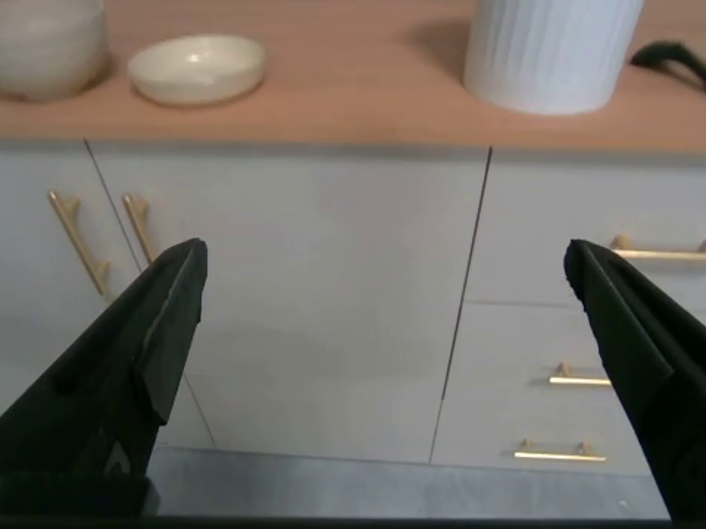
What's the depth of the surface at 44,207 in this frame? Measure in cm. Roughly is fine.
=> Approximately 48 centimeters.
Which is closer: the surface at 444,441, the surface at 289,131?
=> The surface at 289,131.
Depth of the surface at 155,25 from the viewer? Measure in cm. Roughly is fine.
=> Approximately 61 centimeters.
Pick the nearer of the surface at 291,52 and the surface at 68,84.
=> The surface at 68,84.
What's the depth of the surface at 344,128 in this frame? Measure in cm. Roughly is fine.
=> Approximately 38 centimeters.
The surface at 155,25 from the surface at 68,84, distance? Measure in cm. Roughly is fine.
=> Approximately 23 centimeters.
